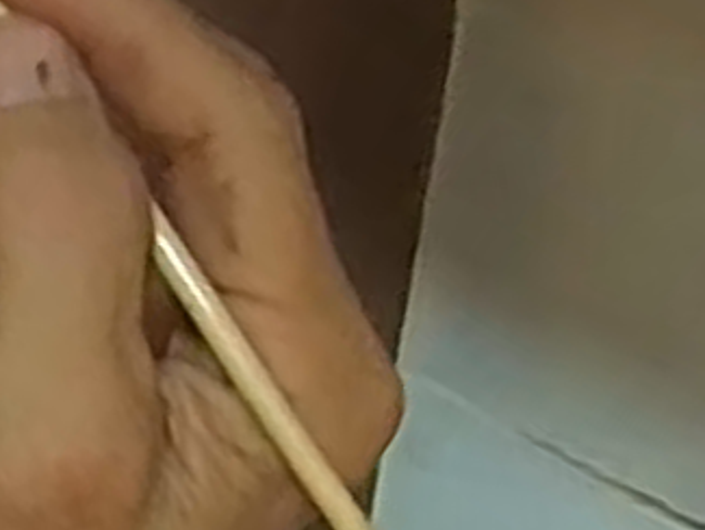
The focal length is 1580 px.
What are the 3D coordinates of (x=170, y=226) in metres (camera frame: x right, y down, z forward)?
(-0.025, -0.005, 0.215)

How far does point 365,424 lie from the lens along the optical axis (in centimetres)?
22.2

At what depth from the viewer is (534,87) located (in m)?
0.320

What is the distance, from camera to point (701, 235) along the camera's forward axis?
299mm

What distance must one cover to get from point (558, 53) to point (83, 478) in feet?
0.526

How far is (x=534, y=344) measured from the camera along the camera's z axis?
332mm

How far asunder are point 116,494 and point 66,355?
1.9cm

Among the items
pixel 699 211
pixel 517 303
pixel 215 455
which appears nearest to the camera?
pixel 215 455

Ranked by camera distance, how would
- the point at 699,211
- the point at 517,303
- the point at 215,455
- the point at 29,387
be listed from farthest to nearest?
the point at 517,303 > the point at 699,211 > the point at 215,455 > the point at 29,387

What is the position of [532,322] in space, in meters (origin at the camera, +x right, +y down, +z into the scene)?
(0.037, 0.012, 0.331)

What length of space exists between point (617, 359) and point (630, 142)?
44mm

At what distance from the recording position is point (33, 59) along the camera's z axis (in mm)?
205

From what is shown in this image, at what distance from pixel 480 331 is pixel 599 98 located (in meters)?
0.059

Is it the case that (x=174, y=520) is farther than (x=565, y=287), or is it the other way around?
(x=565, y=287)

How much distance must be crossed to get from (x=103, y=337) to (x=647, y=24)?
14.9 cm

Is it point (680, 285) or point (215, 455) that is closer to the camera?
point (215, 455)

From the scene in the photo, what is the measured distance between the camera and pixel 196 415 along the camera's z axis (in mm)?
210

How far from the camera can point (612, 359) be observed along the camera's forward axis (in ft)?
1.046

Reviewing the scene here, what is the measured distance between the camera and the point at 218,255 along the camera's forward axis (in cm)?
21.5

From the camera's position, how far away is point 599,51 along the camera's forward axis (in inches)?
12.15

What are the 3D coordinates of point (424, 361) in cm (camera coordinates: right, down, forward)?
(1.6, 2.1, 35.3)
